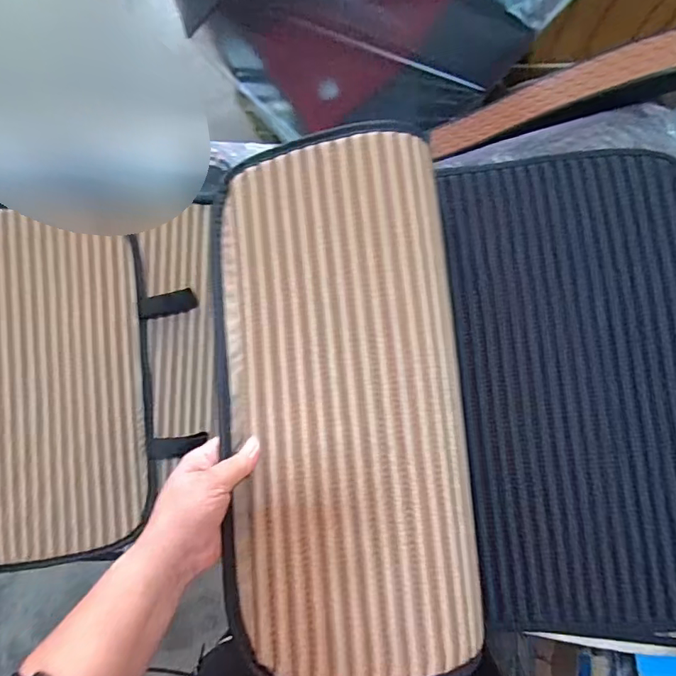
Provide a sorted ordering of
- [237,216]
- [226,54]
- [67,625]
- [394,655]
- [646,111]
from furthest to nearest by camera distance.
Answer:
[226,54], [646,111], [237,216], [394,655], [67,625]

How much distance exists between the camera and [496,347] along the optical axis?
482 millimetres

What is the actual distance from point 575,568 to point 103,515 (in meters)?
0.529

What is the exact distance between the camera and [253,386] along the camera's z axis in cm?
41.3

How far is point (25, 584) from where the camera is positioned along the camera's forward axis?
1.272 metres

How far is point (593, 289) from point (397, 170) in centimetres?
22.7

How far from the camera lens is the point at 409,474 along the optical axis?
0.382 metres

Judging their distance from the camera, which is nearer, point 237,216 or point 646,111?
point 237,216

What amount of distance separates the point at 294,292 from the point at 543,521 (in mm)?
314

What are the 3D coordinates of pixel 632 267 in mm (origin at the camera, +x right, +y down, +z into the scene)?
(287, -69, 476)

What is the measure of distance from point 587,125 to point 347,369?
1.448ft

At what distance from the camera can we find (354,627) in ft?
1.178

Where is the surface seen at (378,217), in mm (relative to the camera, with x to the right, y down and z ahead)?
(35, -104, 420)

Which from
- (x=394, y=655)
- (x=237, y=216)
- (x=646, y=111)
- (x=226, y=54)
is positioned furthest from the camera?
(x=226, y=54)

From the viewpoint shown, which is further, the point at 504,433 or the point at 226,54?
the point at 226,54

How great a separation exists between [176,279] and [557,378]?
1.591ft

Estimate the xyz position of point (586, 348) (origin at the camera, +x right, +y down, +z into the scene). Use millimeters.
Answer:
(240, 10, 470)

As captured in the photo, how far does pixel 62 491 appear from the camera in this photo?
0.589 m

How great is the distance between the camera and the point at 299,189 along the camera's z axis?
0.442m

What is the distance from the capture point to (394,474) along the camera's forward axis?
0.382 metres

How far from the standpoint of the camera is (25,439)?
1.918 feet

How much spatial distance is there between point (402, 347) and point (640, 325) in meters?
0.248

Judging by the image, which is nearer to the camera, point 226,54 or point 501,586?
point 501,586
